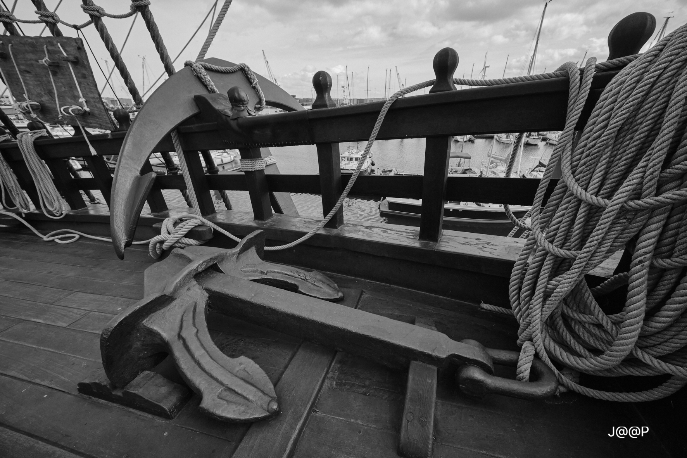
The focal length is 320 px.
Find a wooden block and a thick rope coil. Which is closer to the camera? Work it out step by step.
Wooden block: at (139, 393), depth ≈ 96.0 cm
Thick rope coil: at (41, 176), depth ≈ 222.8 cm
Depths: 96.0 < 222.8
Closer: wooden block
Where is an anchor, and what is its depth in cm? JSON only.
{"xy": [279, 313], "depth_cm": 104.6}
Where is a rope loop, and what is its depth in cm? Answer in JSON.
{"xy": [173, 236], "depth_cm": 151.3}
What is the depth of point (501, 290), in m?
1.31
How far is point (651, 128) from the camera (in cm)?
85.9
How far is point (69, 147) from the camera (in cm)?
215.4
